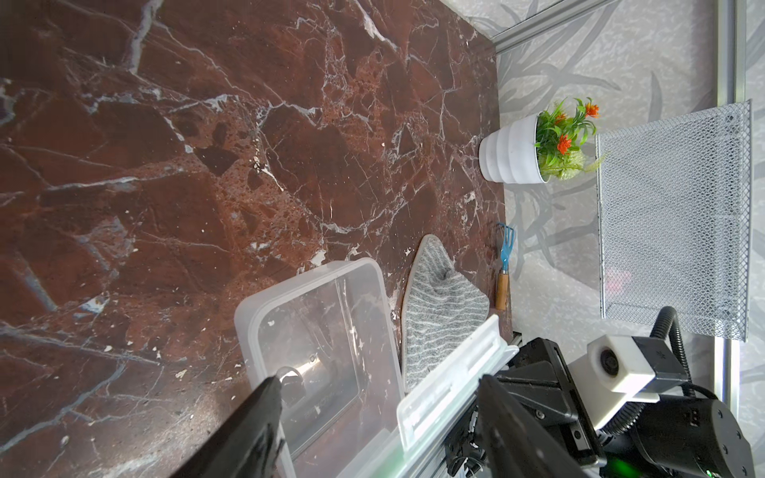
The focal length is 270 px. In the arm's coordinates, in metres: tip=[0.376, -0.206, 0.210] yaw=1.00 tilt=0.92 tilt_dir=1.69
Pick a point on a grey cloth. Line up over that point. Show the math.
Grey cloth: at (444, 309)
Going straight down, the gripper lands at: (219, 311)
Offset right in the image ≈ 0.338 m
Offset up in the image ≈ -0.042 m
Image right, in the arm's axes = (cos(yaw), sin(yaw)) = (cos(1.00), sin(1.00)) = (0.540, 0.841)
Image up, in the arm's axes = (-sin(yaw), cos(yaw)) = (-0.841, 0.540)
Move = offset right * image right + offset up * image up = 0.338 * (0.540, 0.841) + (-0.042) * (-0.841, 0.540) = (0.218, 0.262) m
New position = tip + move = (0.376, -0.206) + (0.218, 0.262) = (0.594, 0.056) m
Distance to move = sqrt(0.218^2 + 0.262^2) = 0.341 m
Lined up before moving (within 0.02 m)? 0.341 >= 0.02, so no
